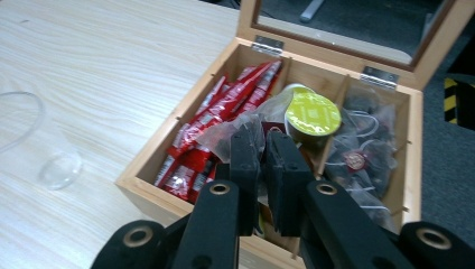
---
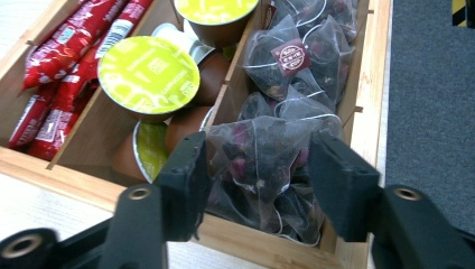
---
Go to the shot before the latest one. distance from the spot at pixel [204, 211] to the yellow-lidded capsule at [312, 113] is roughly 19.1 centimeters
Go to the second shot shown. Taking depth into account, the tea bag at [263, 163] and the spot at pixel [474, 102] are 113.1 centimeters apart.
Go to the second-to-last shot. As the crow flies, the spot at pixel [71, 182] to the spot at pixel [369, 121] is 33.7 centimeters.
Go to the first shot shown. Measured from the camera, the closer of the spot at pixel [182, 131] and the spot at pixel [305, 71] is the spot at pixel [182, 131].
